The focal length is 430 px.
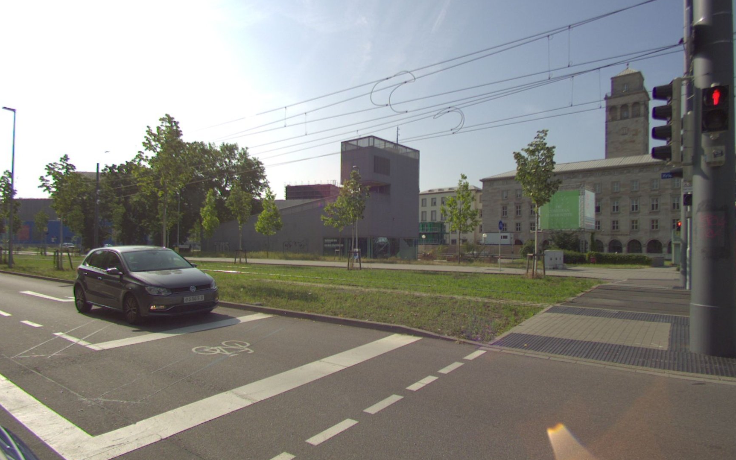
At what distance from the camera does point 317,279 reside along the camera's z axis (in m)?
16.7

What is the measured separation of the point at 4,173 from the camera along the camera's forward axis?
27103 mm

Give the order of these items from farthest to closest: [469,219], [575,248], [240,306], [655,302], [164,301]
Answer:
[575,248] > [469,219] > [655,302] > [240,306] > [164,301]

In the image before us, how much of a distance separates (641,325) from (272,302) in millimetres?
7126

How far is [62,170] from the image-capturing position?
21.1 meters

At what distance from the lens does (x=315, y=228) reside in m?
52.1

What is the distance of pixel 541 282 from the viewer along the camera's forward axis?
608 inches

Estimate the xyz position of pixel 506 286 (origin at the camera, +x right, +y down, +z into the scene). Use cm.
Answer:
(464, 184, 1439)

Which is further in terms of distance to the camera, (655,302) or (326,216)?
(326,216)

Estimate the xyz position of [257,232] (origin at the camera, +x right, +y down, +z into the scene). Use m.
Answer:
(-12.82, 0.22, 49.06)

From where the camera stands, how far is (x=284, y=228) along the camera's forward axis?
2202 inches

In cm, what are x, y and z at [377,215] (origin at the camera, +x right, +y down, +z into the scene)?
(99, -153, 4744)

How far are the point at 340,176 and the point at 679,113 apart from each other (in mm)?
44728

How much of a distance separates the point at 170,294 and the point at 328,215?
1698 inches

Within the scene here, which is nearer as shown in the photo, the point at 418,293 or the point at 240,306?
the point at 240,306

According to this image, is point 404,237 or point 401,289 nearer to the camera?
point 401,289

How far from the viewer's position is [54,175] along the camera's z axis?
67.4 feet

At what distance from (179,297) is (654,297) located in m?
11.8

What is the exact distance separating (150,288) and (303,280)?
8.28 m

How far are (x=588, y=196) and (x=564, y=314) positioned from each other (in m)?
46.8

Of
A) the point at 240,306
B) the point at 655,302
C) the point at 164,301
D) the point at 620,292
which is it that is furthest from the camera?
the point at 620,292

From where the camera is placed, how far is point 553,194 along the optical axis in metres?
18.7

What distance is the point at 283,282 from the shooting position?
14.6 m
